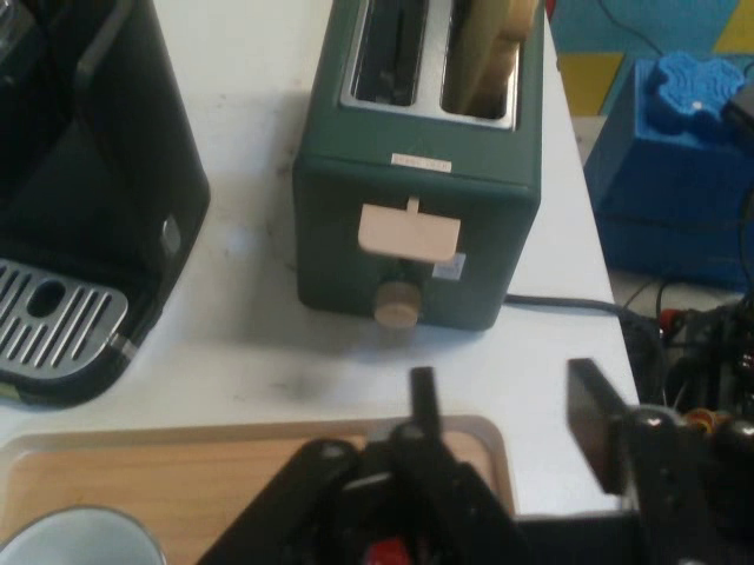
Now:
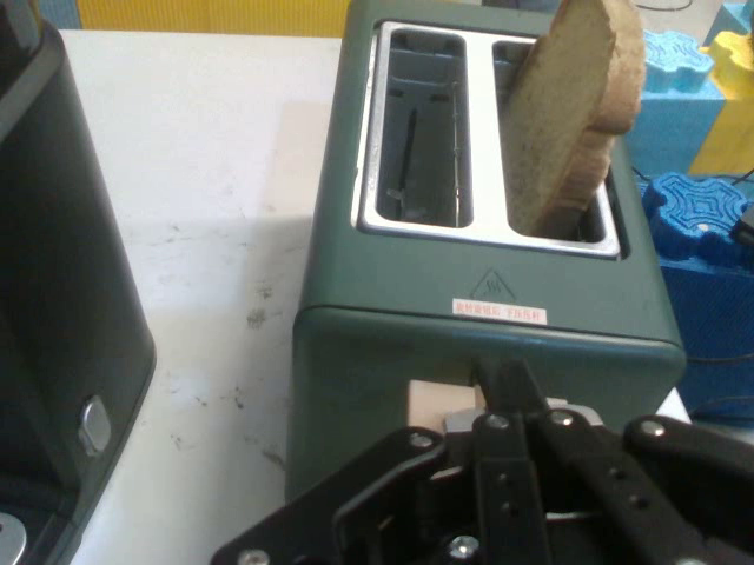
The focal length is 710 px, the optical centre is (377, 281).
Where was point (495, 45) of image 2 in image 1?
out of view
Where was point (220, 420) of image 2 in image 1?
[255, 241]
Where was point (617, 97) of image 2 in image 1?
[515, 15]
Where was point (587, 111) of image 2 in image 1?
[499, 24]
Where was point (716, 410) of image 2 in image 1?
[704, 273]
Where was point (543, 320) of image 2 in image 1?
[449, 169]
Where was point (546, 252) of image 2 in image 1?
[461, 125]
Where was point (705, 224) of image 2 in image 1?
[699, 102]
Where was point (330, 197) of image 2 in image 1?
[321, 82]
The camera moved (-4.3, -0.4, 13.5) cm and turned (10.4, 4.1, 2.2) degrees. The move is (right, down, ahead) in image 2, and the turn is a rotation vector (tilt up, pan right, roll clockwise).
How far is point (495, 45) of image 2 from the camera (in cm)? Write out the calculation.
Same point in image 1: out of view, so can't triangulate
Depth by eye ≈ 33.9 cm
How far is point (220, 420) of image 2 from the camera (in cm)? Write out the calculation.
Same point in image 1: (255, 241)
Lens distortion: small
With the camera's turn undone = (255, 241) rotated by (-10.4, -4.1, -2.2) degrees = (202, 377)
Disparity in y = 377 - 420 = -43 px
Pixels from centre = 377 - 281 = 96 px
Depth = (focal length · move down - pixels from centre · move ahead) / disparity = (710 · (-0.4) - 96 · 13.5) / (-43) = (-284 - 1296) / (-43) = -1580 / (-43) = 36.7 cm
